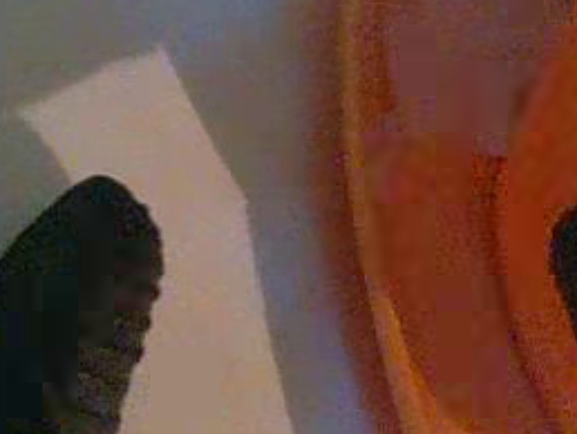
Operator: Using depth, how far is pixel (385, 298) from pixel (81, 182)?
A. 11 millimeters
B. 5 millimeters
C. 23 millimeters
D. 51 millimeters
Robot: D. 51 millimeters
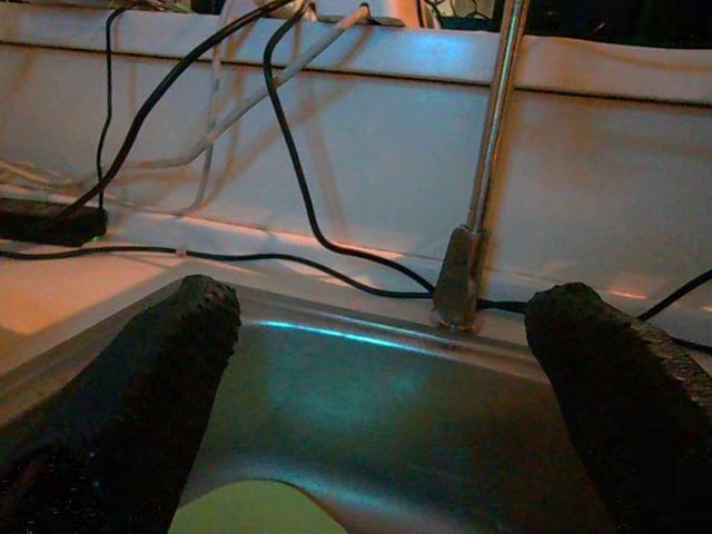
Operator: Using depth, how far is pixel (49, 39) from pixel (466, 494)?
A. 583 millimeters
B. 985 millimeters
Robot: A. 583 millimeters
